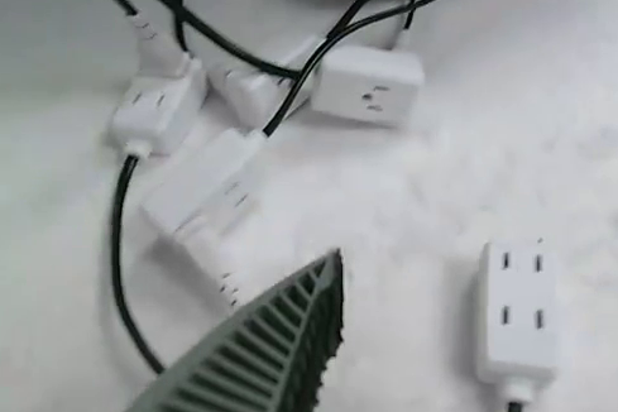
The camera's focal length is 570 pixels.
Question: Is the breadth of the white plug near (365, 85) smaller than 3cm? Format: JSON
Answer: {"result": false}

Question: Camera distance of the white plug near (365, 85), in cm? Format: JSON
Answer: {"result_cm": 26.1}

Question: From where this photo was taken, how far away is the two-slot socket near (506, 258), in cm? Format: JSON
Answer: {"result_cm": 21.8}

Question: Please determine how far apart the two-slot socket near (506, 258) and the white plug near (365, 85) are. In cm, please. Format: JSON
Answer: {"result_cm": 10.0}

